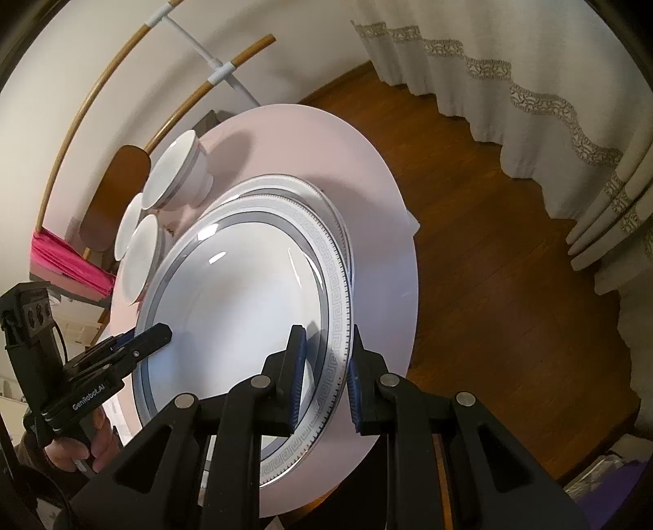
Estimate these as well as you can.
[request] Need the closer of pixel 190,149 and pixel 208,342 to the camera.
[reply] That's pixel 208,342.
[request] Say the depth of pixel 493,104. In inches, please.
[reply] Roughly 23.2in from the viewpoint.
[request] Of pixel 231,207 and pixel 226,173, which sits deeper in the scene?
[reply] Pixel 226,173 is further.
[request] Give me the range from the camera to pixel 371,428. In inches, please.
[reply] It's about 2.6in away.
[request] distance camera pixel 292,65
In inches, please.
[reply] The camera is 46.3in from pixel 292,65.
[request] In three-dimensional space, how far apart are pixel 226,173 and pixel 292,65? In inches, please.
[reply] 56.7in
